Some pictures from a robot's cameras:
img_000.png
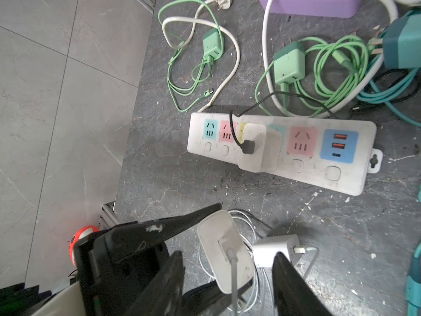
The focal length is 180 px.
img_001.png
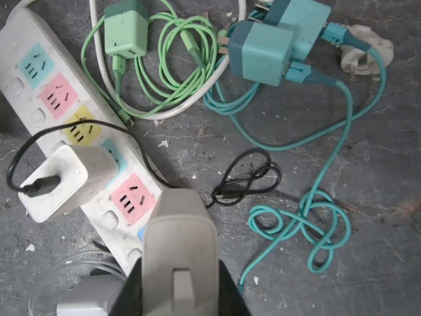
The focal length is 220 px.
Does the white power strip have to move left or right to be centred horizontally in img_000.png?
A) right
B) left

B

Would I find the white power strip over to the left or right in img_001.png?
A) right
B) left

B

